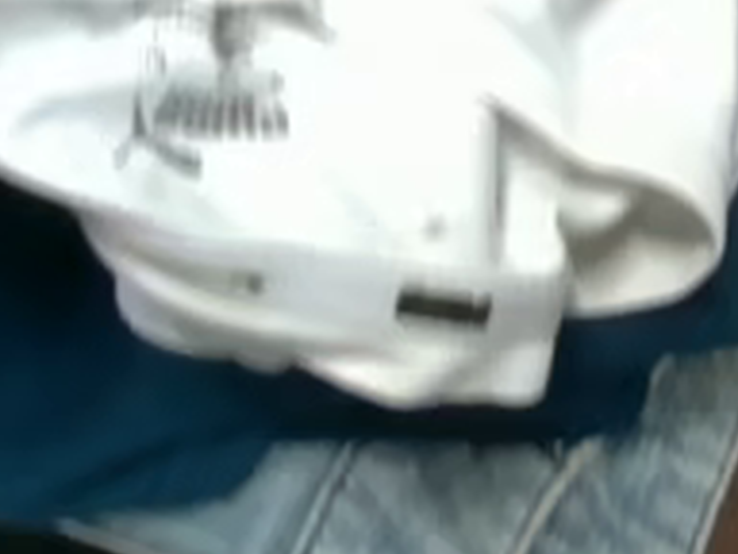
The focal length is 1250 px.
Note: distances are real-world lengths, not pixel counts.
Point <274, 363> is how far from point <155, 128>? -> About 53 mm.
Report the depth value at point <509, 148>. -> About 201 mm.
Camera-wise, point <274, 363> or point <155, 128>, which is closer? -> Point <155, 128>.
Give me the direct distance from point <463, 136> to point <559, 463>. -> About 72 mm.
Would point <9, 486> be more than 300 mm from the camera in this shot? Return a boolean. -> False
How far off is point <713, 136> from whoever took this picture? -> About 197 mm.
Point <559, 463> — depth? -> About 233 mm.
